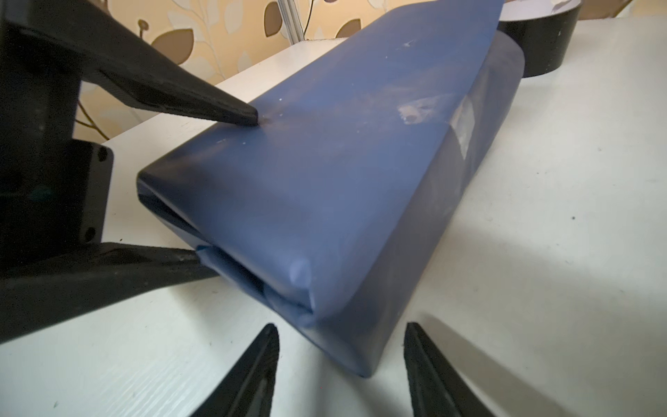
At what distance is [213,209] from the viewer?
0.305 ft

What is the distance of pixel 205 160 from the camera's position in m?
0.116

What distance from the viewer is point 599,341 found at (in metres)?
0.093

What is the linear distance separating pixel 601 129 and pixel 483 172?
9.4 cm

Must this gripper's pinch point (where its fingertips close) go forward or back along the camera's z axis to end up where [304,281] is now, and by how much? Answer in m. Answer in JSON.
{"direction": "back", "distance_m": 0.025}

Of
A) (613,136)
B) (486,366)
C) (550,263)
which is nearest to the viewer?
(486,366)

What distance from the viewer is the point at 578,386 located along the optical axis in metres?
0.086

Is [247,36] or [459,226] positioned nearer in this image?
[459,226]

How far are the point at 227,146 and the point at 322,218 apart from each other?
75 mm

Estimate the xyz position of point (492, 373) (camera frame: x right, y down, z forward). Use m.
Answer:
(0.061, 0.064, 0.094)

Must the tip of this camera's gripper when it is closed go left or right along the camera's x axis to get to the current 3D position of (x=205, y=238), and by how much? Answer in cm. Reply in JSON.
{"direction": "left", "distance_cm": 5.3}

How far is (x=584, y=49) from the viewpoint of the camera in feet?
0.845

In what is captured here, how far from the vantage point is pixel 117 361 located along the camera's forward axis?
134mm

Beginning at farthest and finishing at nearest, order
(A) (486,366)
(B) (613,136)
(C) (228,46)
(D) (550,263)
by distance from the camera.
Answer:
(C) (228,46) → (B) (613,136) → (D) (550,263) → (A) (486,366)

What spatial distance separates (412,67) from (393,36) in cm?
6.1

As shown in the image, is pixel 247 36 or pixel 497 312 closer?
pixel 497 312

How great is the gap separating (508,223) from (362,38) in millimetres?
172

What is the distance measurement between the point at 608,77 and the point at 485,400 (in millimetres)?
288

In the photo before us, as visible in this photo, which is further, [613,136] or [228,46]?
[228,46]

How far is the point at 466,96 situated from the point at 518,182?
7.8cm

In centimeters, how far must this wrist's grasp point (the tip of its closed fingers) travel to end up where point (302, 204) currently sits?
5.3

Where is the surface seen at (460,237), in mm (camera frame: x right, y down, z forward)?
(70, 19, 137)

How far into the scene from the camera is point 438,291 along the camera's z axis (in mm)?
120

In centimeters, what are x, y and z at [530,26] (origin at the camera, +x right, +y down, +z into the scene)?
(17.7, -15.5, 21.7)

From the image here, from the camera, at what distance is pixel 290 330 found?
4.83 inches

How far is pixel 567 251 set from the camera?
118 millimetres

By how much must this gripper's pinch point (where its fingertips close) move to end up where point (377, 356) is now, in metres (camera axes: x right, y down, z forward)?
(0.017, 0.011, 0.006)
